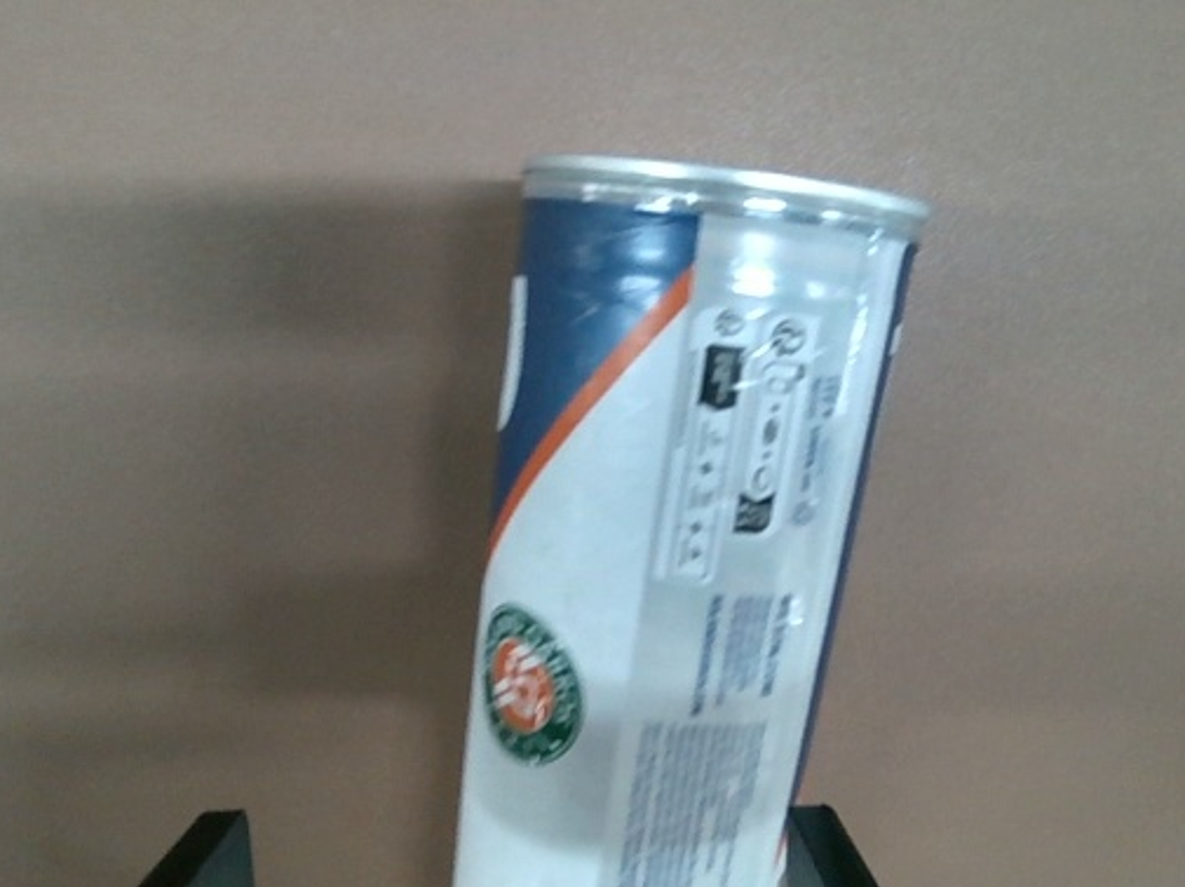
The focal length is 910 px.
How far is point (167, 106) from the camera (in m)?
0.20
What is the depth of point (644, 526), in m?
0.15
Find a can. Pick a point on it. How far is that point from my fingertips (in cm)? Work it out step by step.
Where the fingertips would meet: at (520, 822), depth ≈ 16.4 cm
Can: at (702, 334), depth ≈ 13.9 cm
Ahead = object depth − fingertip depth = 13.9 − 16.4 = -2.5 cm
Right of the fingertips ≈ 2.9 cm
Down from the fingertips ≈ -8.4 cm
Straight-line distance = √(ahead² + right² + down²) = √((-2.5)² + 2.9² + (-8.4)²) = 9.2 cm
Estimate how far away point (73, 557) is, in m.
0.22
